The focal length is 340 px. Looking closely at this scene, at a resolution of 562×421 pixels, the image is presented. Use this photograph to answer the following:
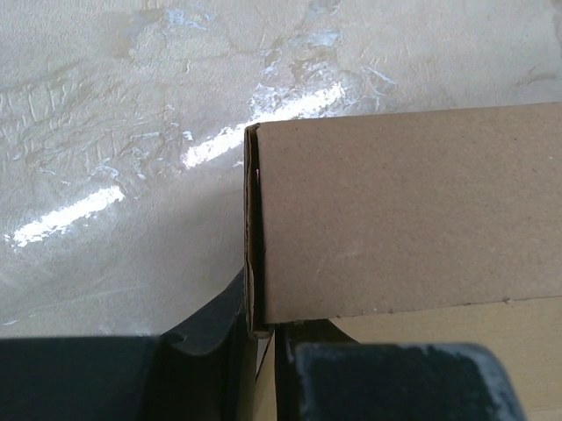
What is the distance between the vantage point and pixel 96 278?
165 millimetres

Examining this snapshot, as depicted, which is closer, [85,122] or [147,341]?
[147,341]

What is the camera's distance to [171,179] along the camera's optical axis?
0.17 m

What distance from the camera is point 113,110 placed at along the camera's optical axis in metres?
0.16

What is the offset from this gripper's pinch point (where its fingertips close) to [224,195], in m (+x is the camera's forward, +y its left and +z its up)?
(0.029, 0.024, 0.034)

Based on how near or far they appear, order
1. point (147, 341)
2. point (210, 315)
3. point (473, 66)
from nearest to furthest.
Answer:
point (147, 341), point (210, 315), point (473, 66)

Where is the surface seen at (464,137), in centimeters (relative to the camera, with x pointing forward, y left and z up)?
(10.0, -5.2, 2.2)

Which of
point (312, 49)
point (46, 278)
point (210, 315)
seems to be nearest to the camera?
point (210, 315)

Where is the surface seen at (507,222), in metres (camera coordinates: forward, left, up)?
(0.093, -0.060, -0.002)

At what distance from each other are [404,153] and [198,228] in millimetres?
114

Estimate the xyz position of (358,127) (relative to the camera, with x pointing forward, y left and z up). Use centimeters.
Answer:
(9.9, -2.1, 2.5)

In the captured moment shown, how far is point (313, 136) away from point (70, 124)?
0.412 ft

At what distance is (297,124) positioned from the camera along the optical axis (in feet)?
0.33

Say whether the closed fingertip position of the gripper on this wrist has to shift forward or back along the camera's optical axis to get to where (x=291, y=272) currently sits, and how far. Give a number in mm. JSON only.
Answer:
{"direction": "back", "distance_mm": 63}

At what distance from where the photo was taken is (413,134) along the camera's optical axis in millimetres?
99

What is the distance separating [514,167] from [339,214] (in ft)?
0.18

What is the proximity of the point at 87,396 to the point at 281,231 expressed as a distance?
6.2 cm

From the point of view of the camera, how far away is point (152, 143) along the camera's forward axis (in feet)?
0.55

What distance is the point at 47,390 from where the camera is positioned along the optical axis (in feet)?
0.10

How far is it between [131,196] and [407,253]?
0.13 meters

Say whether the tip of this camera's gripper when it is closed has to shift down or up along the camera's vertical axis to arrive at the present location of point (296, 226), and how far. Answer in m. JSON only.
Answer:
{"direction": "up", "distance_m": 0.021}

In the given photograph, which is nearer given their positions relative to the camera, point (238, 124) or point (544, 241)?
point (544, 241)

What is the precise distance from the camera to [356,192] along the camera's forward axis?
3.64 inches

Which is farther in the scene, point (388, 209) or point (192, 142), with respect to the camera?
point (192, 142)

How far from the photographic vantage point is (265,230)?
0.09 metres

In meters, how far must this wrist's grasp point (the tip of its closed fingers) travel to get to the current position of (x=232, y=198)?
0.05

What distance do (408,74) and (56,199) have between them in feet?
0.65
